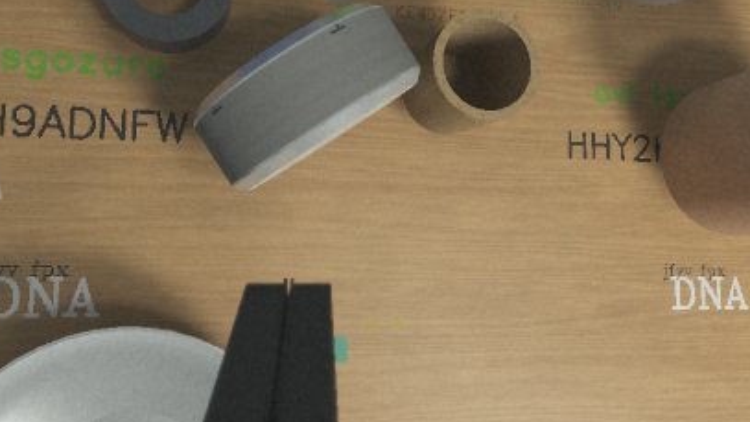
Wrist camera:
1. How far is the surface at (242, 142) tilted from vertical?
37°.
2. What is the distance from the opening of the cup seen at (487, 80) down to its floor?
5 cm.
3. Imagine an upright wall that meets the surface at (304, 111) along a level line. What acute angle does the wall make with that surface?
72°.
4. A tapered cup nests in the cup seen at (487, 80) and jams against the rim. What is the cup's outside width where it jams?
4 cm.
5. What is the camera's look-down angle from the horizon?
76°.
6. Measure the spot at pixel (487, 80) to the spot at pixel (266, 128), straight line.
13 cm.
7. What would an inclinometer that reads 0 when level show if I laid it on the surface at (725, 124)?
88°.
